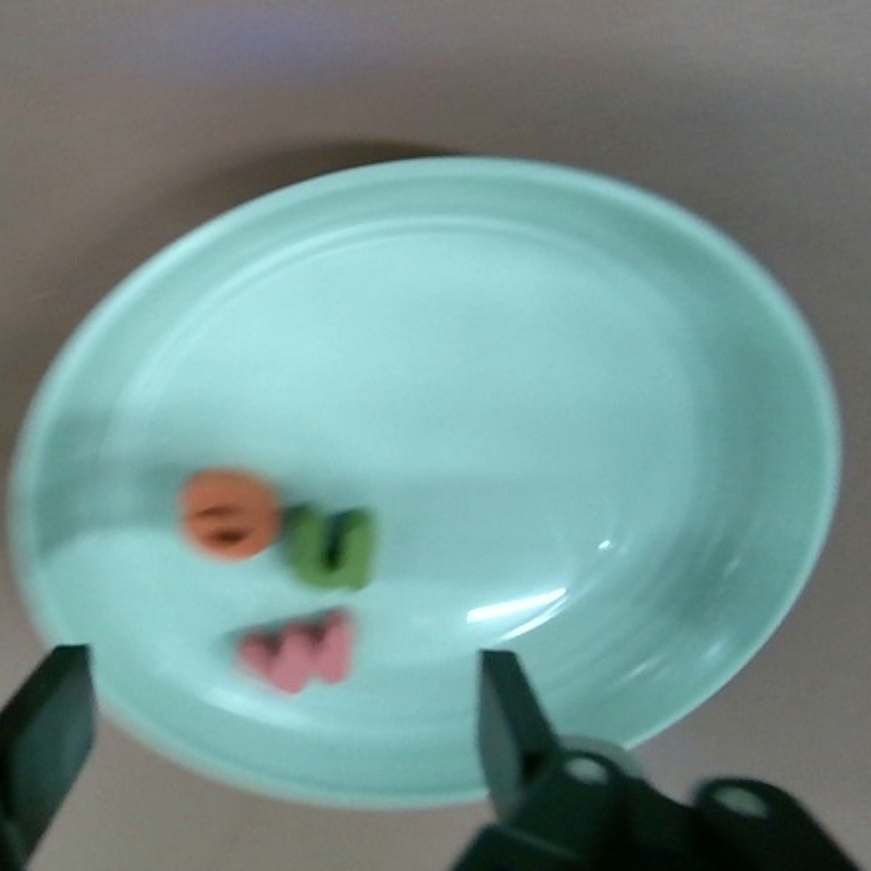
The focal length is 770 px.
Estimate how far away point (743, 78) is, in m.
0.163
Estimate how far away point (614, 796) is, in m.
0.103
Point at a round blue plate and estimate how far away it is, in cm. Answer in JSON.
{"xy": [515, 357], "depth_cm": 18.8}
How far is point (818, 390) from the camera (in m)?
0.168
